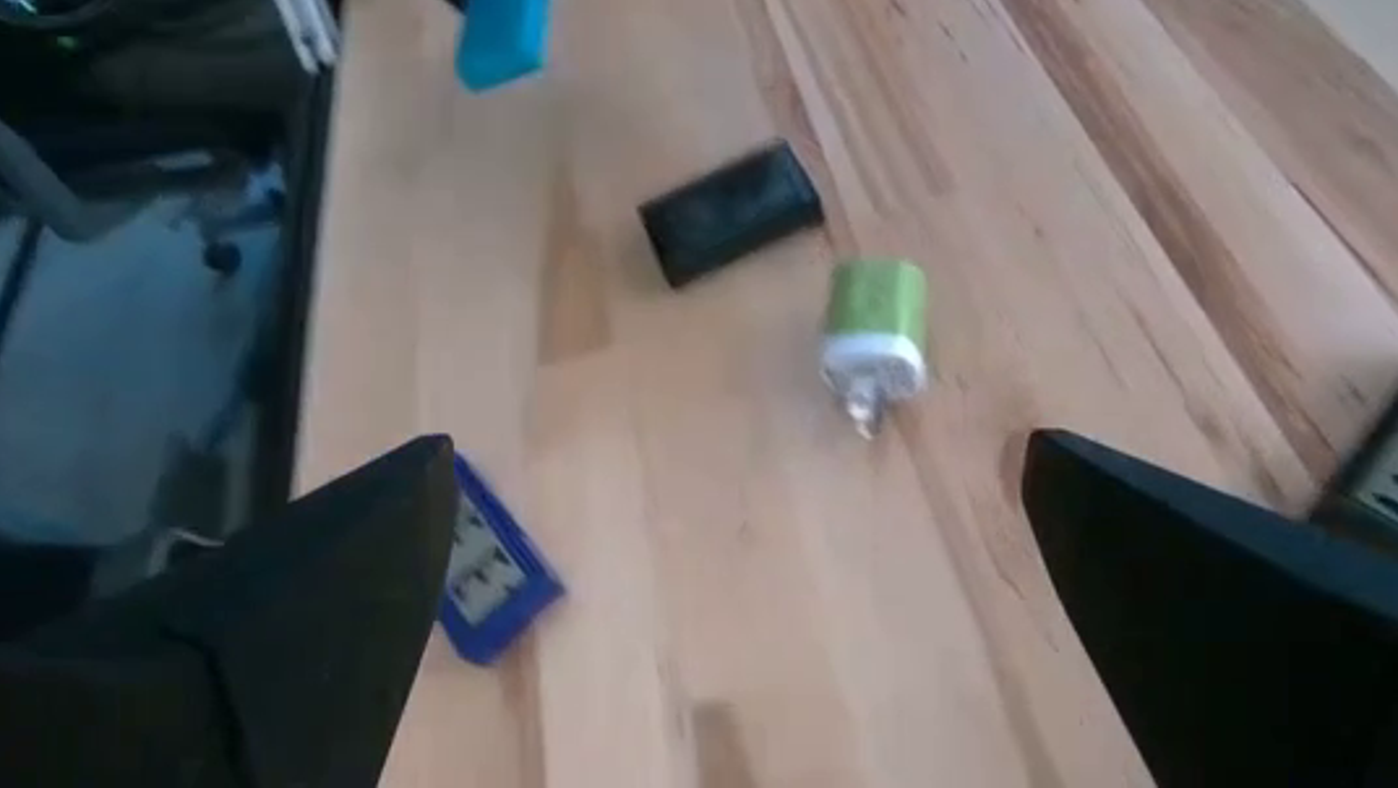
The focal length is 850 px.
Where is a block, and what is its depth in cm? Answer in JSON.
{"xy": [502, 40], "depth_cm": 34.4}
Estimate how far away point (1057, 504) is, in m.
0.10
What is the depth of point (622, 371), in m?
0.30
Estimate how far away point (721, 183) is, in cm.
31.5
